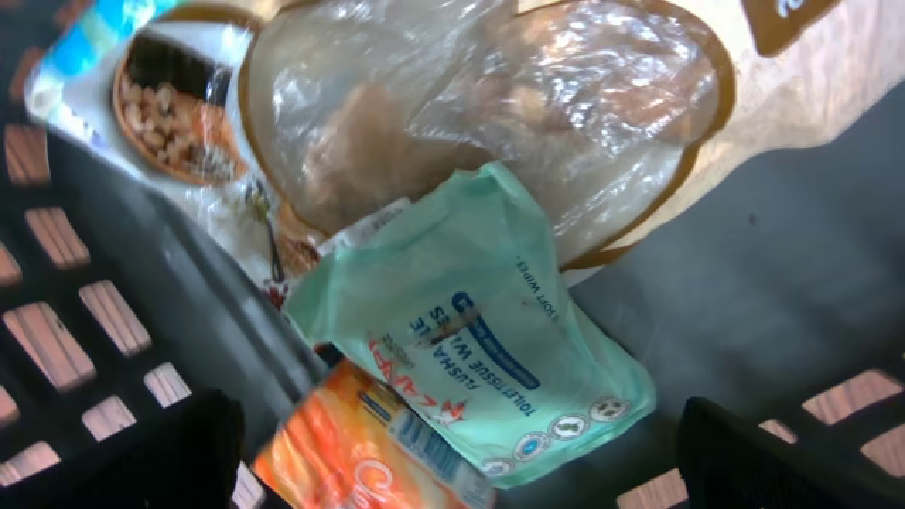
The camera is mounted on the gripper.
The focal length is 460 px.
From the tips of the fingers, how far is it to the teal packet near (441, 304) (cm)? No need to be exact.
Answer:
~3 centimetres
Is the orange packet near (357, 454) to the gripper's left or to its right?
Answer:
left
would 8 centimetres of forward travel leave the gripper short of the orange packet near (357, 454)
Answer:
no
